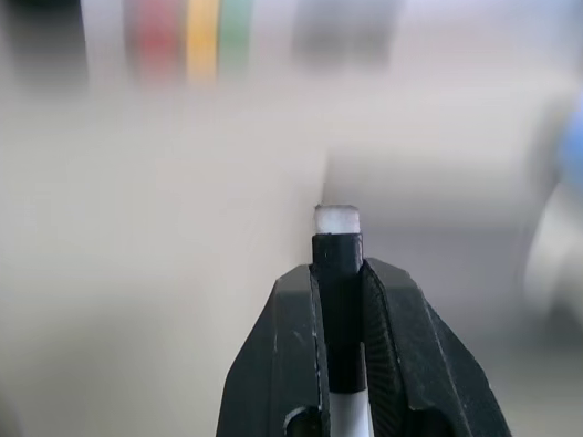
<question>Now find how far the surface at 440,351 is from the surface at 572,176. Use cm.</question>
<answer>38.0 centimeters</answer>
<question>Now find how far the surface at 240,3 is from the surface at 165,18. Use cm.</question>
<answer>8.0 centimeters</answer>
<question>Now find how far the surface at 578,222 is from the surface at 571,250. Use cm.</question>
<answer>3.7 centimeters</answer>
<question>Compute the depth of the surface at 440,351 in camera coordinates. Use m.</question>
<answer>0.065 meters</answer>
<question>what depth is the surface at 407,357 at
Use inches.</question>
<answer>2.5 inches</answer>
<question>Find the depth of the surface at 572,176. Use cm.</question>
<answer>37.1 centimeters</answer>
